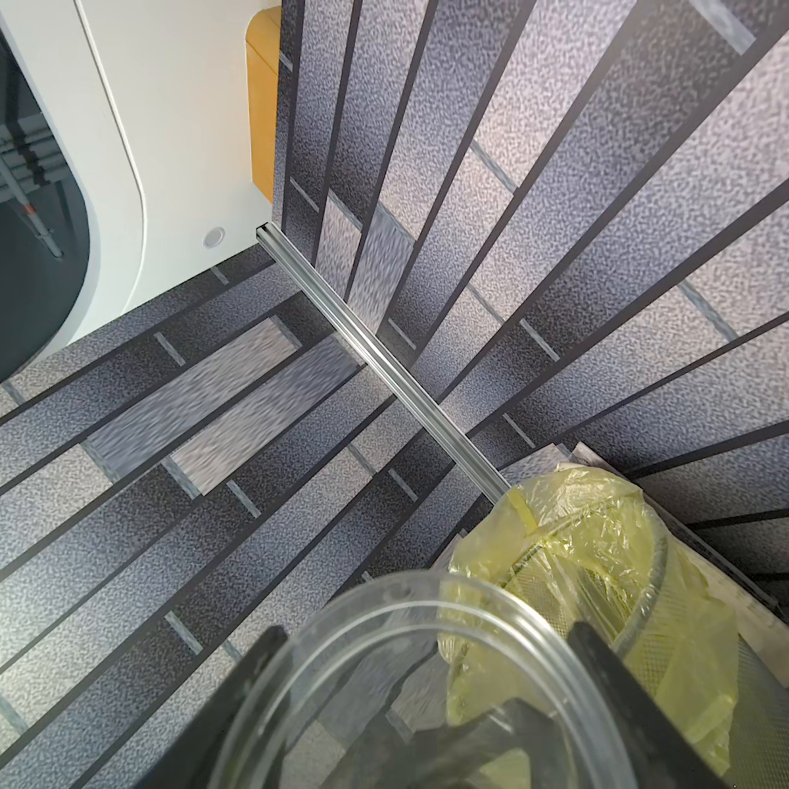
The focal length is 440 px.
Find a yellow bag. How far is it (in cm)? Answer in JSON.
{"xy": [571, 540], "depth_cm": 47.3}
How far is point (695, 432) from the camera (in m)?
0.511
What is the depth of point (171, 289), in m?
0.781
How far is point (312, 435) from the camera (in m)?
0.786
